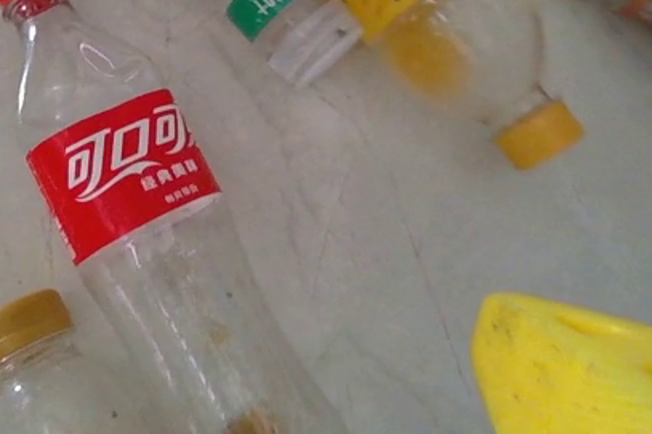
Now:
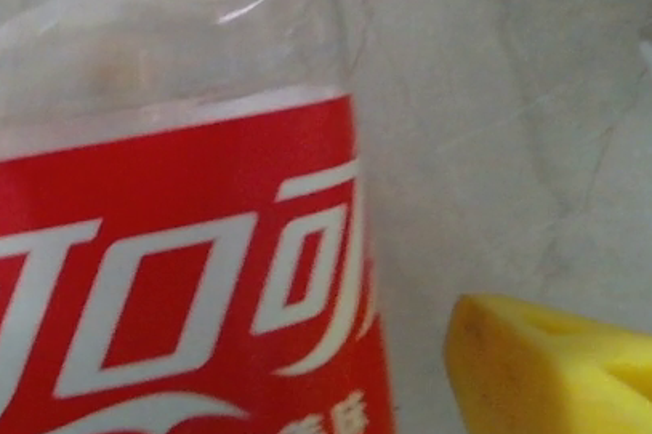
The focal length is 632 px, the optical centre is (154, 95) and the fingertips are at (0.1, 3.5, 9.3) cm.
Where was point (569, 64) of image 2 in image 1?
[262, 81]
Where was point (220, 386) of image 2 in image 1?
[152, 158]
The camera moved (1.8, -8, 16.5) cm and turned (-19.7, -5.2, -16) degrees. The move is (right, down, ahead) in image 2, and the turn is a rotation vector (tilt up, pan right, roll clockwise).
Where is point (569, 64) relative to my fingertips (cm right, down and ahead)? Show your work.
Same point in image 1: (262, 81)
Lens distortion: small
Corrected for the turn = (262, 81) rotated by (19.7, 5.2, 16) degrees = (362, -104)
Disparity in x = 362 - 569 = -207 px
Pixels from centre = 362 - 154 = 208 px
Depth = (focal length * move right - pixels from centre * move ahead) / disparity = (632 * 1.8 - 208 * 16.5) / (-207) = (1137.6 - 3432) / (-207) = -2294.4 / (-207) = 11.1 cm
Right of the camera = (x - centre x) * depth / focal length = (569 - 154) * 11.1 / 632 = 7.3 cm
Down from the camera = (y - centre y) * depth / focal length = (64 - 95) * 11.1 / 632 = -0.5 cm
From the fingertips = (right, down, depth) - fingertips = (7.3, -0.5, 11.1) - (0.1, 3.5, 9.3) = (7.2, -4.0, 1.8) cm
Between the fingers? no
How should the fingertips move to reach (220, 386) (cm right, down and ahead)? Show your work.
Same point in image 1: (152, 158)
Lens distortion: small
Corrected for the turn = (152, 158) rotated by (19.7, 5.2, 16) degrees = (223, -55)
Disparity in y = -55 - 386 = -441 px
Pixels from centre = -55 - 95 = -150 px
Depth = (focal length * move down - pixels from centre * move ahead) / disparity = (632 * (-8) - (-150) * 16.5) / (-441) = (-5056 - (-2475)) / (-441) = -2581 / (-441) = 5.9 cm
Right of the camera = (x - centre x) * depth / focal length = (220 - 154) * 5.9 / 632 = 0.6 cm
Down from the camera = (y - centre y) * depth / focal length = (386 - 95) * 5.9 / 632 = 2.7 cm
From the fingertips = (right, down, depth) - fingertips = (0.6, 2.7, 5.9) - (0.1, 3.5, 9.3) = (0.5, -0.8, -3.4) cm
Between the fingers? no
